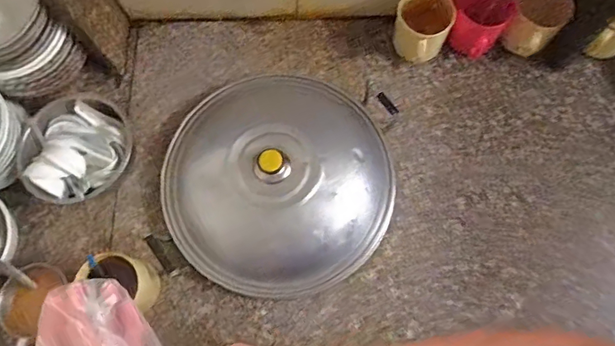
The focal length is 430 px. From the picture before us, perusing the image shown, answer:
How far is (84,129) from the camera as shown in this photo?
774 millimetres

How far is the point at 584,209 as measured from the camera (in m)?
0.738

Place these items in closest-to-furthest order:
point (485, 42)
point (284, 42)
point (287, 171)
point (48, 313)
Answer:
1. point (48, 313)
2. point (287, 171)
3. point (485, 42)
4. point (284, 42)

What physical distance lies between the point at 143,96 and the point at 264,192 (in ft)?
1.117

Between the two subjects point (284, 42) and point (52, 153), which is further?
point (284, 42)

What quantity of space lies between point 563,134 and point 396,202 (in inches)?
12.99

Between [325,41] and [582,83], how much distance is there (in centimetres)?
48.5

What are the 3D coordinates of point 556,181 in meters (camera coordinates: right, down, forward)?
(0.438, 0.016, 0.755)

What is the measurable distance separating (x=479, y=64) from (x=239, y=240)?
1.767ft

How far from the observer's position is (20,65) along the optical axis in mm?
699

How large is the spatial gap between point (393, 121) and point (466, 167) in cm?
15.2

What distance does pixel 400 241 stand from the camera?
0.735 metres

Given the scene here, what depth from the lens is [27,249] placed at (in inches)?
29.63

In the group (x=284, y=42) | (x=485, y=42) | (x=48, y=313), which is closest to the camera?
(x=48, y=313)

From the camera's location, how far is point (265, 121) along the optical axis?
0.707 m

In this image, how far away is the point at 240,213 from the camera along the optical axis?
26.59 inches

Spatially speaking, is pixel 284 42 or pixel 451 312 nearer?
pixel 451 312

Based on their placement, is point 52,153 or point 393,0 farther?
point 393,0

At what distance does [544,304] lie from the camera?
700 millimetres

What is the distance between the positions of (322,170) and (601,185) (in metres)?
0.497

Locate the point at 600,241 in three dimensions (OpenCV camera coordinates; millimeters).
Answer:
(492, 116, 718)

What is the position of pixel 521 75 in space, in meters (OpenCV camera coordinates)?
(0.400, -0.182, 0.803)

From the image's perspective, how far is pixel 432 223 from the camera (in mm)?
741
